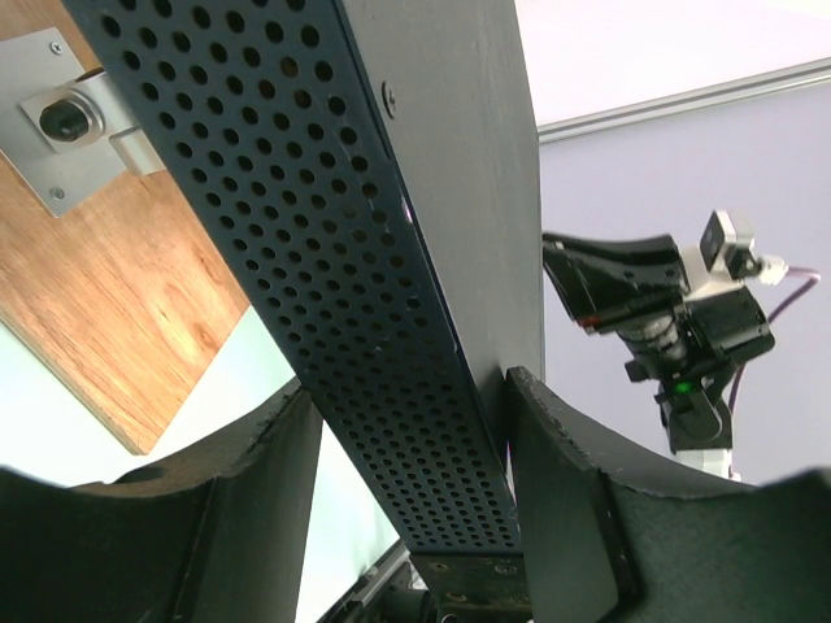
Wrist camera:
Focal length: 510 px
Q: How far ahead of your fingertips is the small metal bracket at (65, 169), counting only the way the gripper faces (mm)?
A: 199mm.
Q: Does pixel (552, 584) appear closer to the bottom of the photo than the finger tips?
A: Yes.
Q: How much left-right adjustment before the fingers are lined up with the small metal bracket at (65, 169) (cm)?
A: 22.6cm to the left.
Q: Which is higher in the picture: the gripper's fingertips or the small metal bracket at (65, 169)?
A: The small metal bracket at (65, 169).
